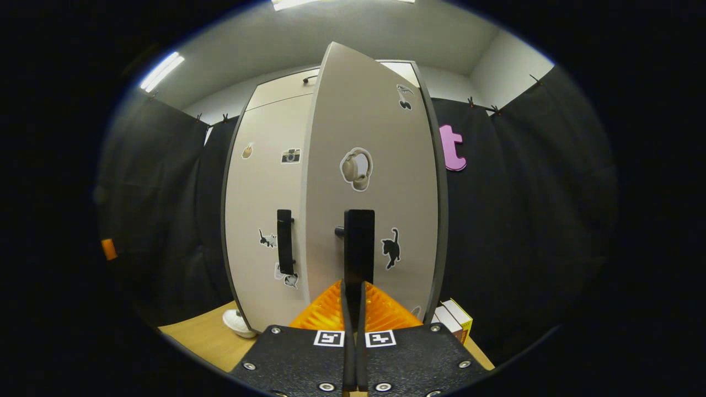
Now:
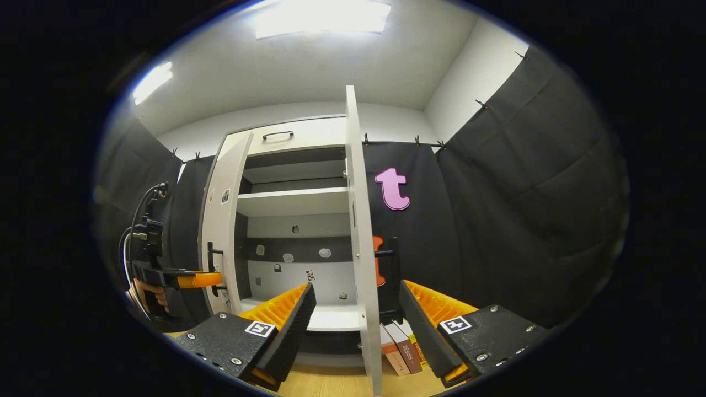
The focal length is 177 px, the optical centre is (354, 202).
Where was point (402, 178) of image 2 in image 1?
[459, 137]
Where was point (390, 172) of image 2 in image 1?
[446, 129]
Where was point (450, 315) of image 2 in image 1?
on the gripper
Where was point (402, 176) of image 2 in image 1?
[459, 135]
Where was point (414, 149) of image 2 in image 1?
[468, 109]
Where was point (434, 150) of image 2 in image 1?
[489, 113]
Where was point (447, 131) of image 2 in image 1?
[498, 98]
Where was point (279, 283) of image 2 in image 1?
hidden
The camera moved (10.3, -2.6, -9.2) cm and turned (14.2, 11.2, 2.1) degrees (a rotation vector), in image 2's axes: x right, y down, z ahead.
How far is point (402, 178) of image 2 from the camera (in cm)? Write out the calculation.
Match in image 1: (459, 137)
Lens distortion: too large to triangulate
Estimated depth ≈ 103.7 cm
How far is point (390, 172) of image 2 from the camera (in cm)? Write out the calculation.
Match in image 1: (446, 129)
Lens distortion: too large to triangulate
Estimated depth ≈ 104.3 cm
